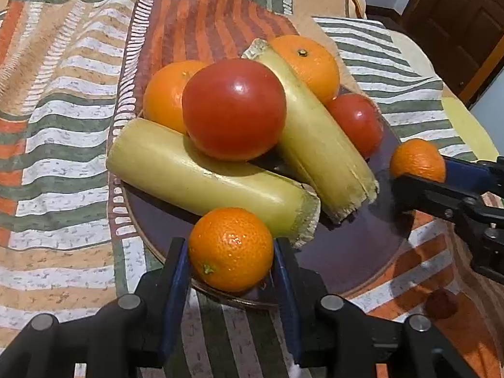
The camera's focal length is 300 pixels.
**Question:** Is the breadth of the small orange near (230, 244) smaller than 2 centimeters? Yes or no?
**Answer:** no

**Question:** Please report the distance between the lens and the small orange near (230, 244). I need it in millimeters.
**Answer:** The small orange near (230, 244) is at a depth of 106 millimeters.

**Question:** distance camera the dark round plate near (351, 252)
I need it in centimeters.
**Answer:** The dark round plate near (351, 252) has a depth from the camera of 15.7 centimeters.

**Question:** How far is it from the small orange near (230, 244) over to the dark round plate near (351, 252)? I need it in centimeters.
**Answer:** distance from the small orange near (230, 244) to the dark round plate near (351, 252) is roughly 8.9 centimeters

